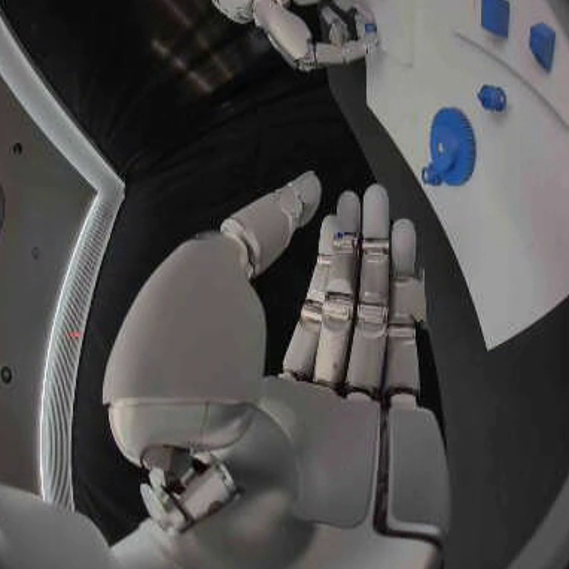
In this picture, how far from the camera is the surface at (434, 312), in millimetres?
Roughly 276 millimetres.
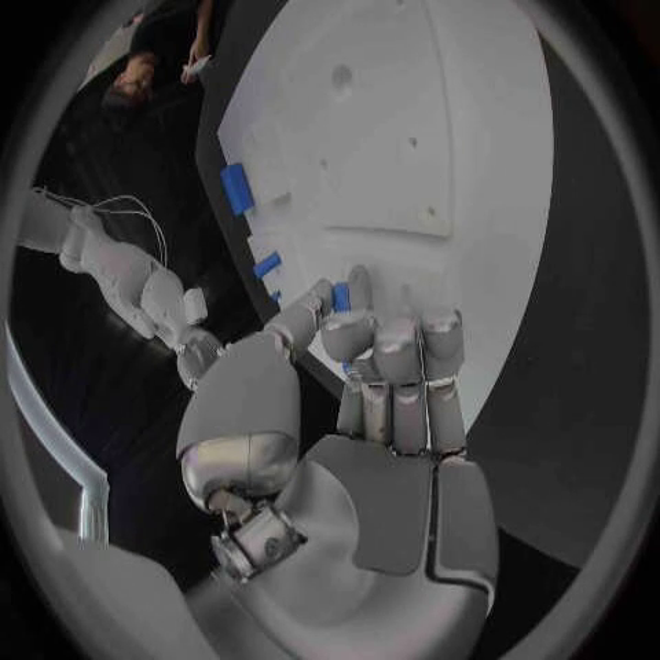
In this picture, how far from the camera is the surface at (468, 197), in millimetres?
Roughly 72 millimetres.
